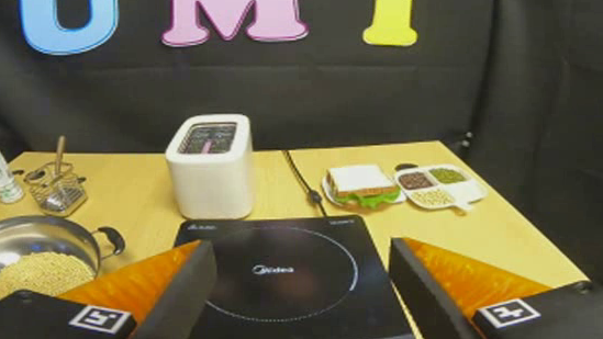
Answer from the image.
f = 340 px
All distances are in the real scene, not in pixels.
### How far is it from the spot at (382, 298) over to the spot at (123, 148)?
80.3 centimetres.

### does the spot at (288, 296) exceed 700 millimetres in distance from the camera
No.

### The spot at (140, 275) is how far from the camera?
10.7 centimetres.

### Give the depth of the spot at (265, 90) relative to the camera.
79.6 centimetres.

